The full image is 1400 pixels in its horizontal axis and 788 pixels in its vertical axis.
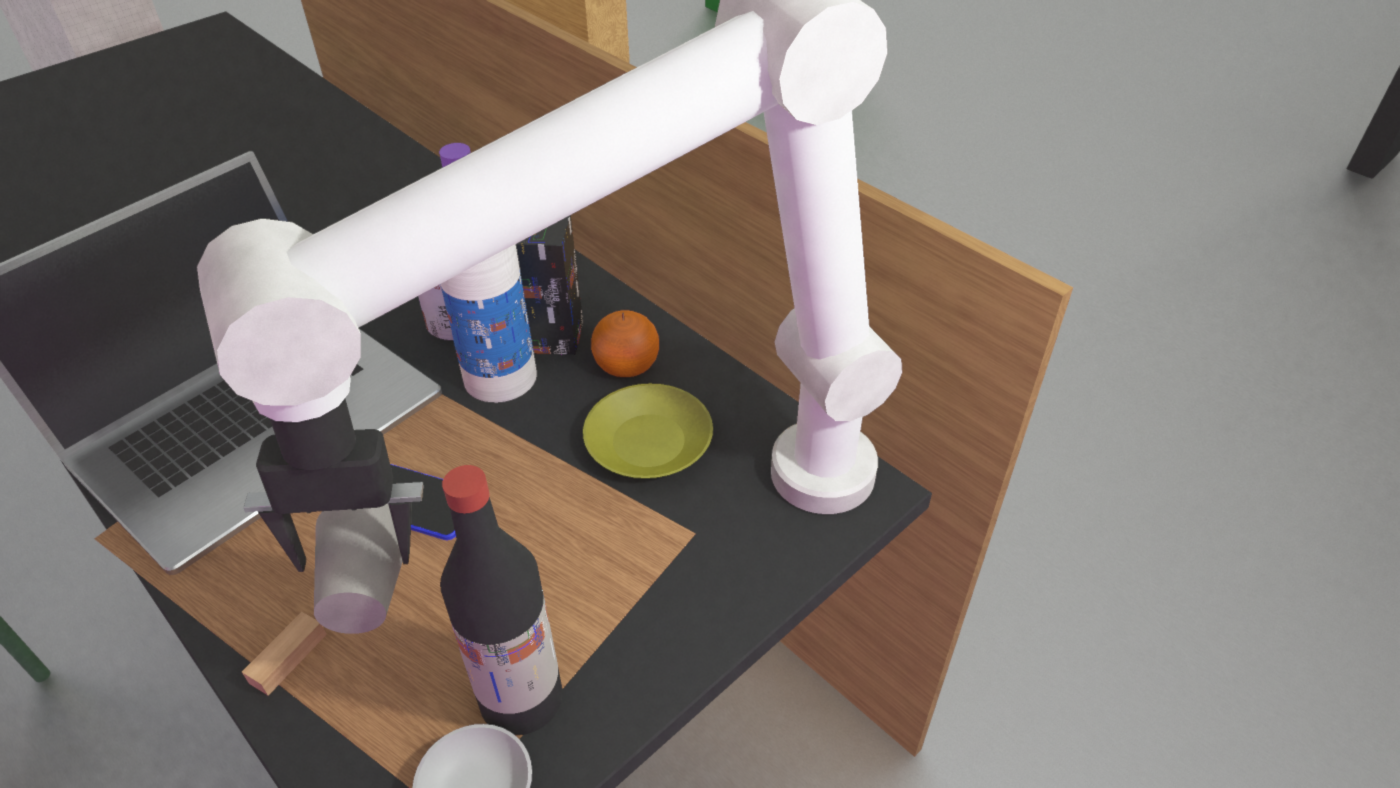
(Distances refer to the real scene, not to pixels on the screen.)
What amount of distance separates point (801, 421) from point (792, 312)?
120mm

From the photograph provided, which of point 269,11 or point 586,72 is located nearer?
point 586,72

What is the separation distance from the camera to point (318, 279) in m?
0.631

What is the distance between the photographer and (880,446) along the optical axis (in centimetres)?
136.4

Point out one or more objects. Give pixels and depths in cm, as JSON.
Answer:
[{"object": "laptop", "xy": [153, 366], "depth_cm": 114.3}, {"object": "bottle", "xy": [498, 612], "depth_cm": 74.5}]

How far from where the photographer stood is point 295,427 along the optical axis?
694mm

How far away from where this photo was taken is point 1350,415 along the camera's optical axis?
2.326 metres

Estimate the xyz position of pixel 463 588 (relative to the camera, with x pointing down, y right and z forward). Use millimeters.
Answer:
(145, -176, 739)

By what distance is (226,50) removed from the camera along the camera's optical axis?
1839 millimetres

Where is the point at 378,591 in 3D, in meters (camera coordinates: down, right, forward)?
(0.162, -0.263, 0.809)

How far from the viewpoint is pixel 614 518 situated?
3.440ft

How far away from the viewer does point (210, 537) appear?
40.09 inches

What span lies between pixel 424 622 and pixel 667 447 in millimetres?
322

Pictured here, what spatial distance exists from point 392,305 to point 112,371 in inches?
25.12

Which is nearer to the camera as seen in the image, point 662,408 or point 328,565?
point 328,565

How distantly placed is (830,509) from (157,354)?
788mm

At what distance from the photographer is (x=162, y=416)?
44.95 inches

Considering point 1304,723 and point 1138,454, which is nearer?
point 1304,723
